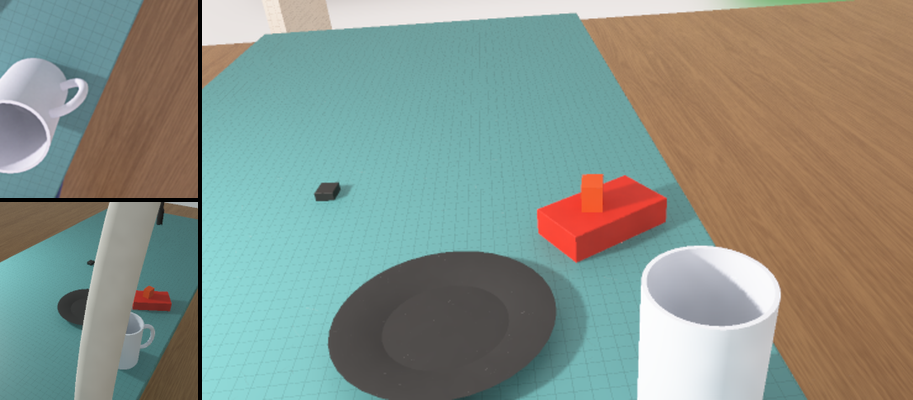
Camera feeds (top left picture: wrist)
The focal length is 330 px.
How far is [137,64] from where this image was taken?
1340mm

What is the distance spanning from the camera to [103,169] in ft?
5.187

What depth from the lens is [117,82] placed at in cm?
138.3

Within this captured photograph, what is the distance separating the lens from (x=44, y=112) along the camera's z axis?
34.1cm

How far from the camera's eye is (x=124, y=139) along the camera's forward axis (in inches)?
59.25

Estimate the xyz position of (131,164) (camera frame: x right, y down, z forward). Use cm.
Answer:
(15.0, 29.0, 156.2)

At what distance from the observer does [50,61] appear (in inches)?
16.82

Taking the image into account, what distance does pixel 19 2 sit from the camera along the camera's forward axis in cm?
39.5

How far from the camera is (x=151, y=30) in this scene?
4.169 ft

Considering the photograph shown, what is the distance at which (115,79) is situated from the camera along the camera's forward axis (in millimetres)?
1376
